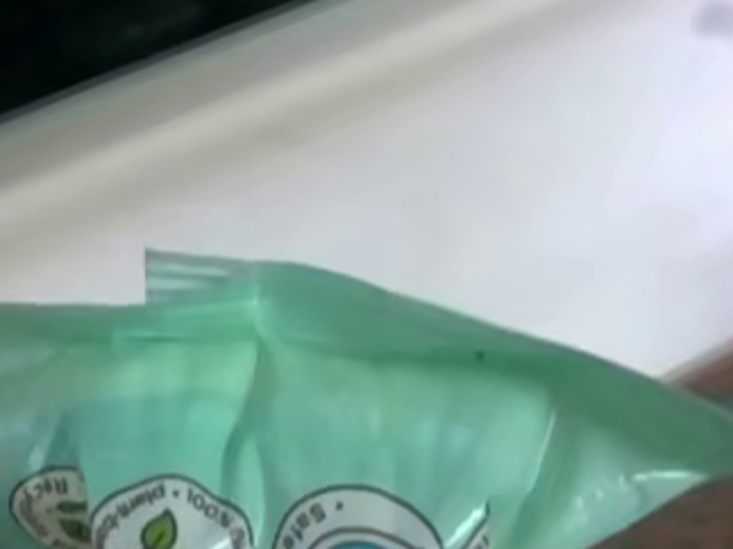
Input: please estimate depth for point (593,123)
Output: It's roughly 41.4 centimeters from the lens.
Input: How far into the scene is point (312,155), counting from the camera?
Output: 34.0 centimeters from the camera.
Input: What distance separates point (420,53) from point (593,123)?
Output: Somewhere around 11.8 centimeters.
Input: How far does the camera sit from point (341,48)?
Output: Approximately 33.4 centimeters.
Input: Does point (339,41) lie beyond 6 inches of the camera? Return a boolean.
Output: True
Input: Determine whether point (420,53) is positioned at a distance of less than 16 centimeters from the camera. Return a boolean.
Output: False
